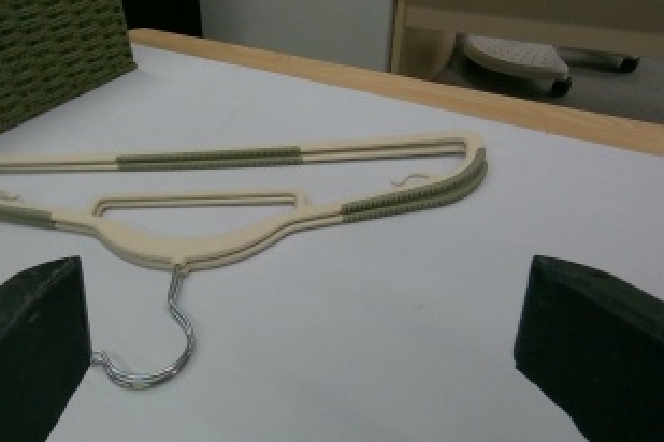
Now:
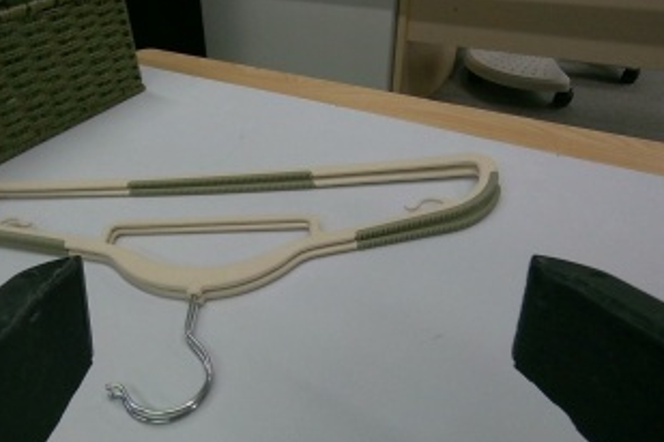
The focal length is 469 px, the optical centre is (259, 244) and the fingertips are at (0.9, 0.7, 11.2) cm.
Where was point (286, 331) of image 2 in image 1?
[269, 301]
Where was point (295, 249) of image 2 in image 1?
[280, 222]
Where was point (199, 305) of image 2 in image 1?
[183, 275]
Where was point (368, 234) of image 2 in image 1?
[352, 208]
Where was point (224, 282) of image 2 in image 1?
[208, 253]
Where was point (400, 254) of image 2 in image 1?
[385, 228]
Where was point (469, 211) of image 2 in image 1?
[456, 185]
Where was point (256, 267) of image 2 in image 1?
[241, 239]
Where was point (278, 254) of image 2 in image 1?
[263, 226]
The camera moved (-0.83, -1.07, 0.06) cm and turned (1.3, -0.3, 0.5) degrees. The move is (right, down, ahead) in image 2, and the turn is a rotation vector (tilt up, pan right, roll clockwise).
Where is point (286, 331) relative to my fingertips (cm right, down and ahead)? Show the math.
In image 1: (269, 301)
Lens distortion: small
With the camera's turn undone = (269, 301) rotated by (-1.3, 0.3, -0.5) degrees = (272, 312)
Shift in y = 312 − 331 = -19 px
Pixels from centre = 312 − 244 = 68 px
Depth = (focal length × move down − pixels from centre × move ahead) ÷ shift = (469 × (-1.07) − 68 × 0.06) ÷ (-19) = (-501.83 − 4.08) ÷ (-19) = -505.91 ÷ (-19) = 26.6 cm
Right of the camera = (x − centre x) × depth ÷ focal length = (286 − 259) × 26.6 ÷ 469 = 1.5 cm
Down from the camera = (y − centre y) × depth ÷ focal length = (331 − 244) × 26.6 ÷ 469 = 4.9 cm
Offset = (right, down, depth) − fingertips = (1.5, 4.9, 26.6) − (0.9, 0.7, 11.2) = (0.6, 4.2, 15.4) cm
Is that point where the fingertips would close? no
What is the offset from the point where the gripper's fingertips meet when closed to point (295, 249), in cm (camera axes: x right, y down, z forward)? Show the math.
In image 1: (280, 222)
Lens distortion: small
With the camera's turn undone = (280, 222) rotated by (-1.3, 0.3, -0.5) degrees = (282, 232)
Shift in y = 232 − 249 = -17 px
Pixels from centre = 232 − 244 = -12 px
Depth = (focal length × move down − pixels from centre × move ahead) ÷ shift = (469 × (-1.07) − (-12) × 0.06) ÷ (-17) = (-501.83 − (-0.72)) ÷ (-17) = -501.11 ÷ (-17) = 29.5 cm
Right of the camera = (x − centre x) × depth ÷ focal length = (295 − 259) × 29.5 ÷ 469 = 2.3 cm
Down from the camera = (y − centre y) × depth ÷ focal length = (249 − 244) × 29.5 ÷ 469 = 0.3 cm
Offset = (right, down, depth) − fingertips = (2.3, 0.3, 29.5) − (0.9, 0.7, 11.2) = (1.4, -0.4, 18.3) cm
Is that point where the fingertips would close? no
